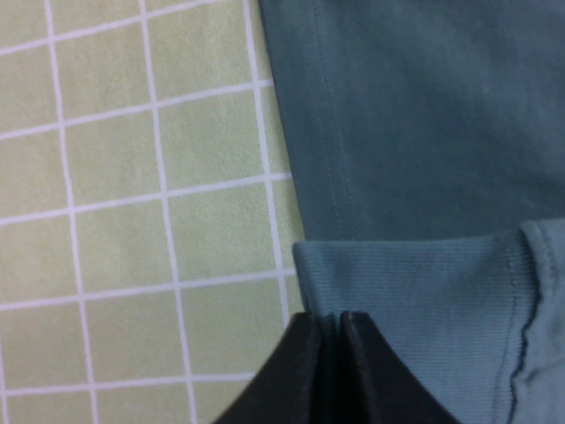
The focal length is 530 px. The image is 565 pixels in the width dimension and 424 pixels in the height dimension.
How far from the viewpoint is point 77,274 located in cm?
24.6

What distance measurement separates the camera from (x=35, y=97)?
0.839ft

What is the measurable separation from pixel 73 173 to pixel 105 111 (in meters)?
0.032

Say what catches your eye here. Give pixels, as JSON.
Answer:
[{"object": "ribbed sleeve cuff", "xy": [411, 282]}]

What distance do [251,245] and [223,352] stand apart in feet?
0.152

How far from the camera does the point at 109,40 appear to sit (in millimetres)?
247

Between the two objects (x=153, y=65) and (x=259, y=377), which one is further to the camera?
(x=153, y=65)

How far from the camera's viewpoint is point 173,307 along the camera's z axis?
232 mm

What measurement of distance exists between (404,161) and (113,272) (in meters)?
0.137

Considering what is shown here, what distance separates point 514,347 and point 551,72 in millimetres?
95

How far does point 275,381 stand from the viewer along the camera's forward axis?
0.085 metres

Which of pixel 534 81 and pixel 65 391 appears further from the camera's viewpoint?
pixel 65 391

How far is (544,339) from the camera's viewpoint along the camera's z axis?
174 mm

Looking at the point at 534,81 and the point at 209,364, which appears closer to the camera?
the point at 534,81

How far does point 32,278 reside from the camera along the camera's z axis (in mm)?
252

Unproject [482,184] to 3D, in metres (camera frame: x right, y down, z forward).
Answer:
(0.070, -0.010, 0.182)

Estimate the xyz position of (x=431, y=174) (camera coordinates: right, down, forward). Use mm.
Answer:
(53, -13, 187)

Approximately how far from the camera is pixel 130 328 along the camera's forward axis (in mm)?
238
